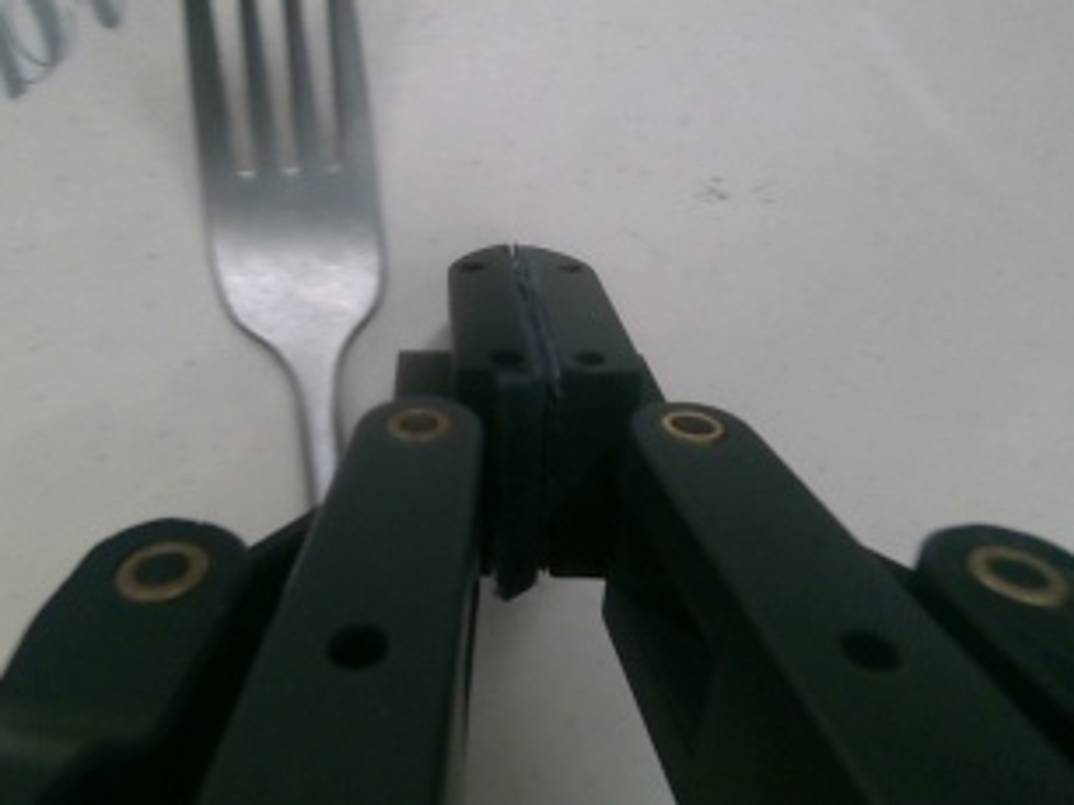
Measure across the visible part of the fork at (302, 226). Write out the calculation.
Physical size ≈ 2.4 cm
Edges: (207, 237), (378, 219)
Size in the image = √((378 - 207)² + (237 - 219)²) = 172 px
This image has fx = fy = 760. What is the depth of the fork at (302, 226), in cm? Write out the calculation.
Depth = focal length × physical size / size in the image = 760 × 2.4 / 172 = 10.6 cm
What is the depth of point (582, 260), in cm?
11.4
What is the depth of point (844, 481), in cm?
11.8
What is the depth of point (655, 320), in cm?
11.5
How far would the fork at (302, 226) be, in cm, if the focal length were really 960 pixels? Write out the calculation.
Depth = focal length × physical size / size in the image = 960 × 2.4 / 172 = 13.4 cm
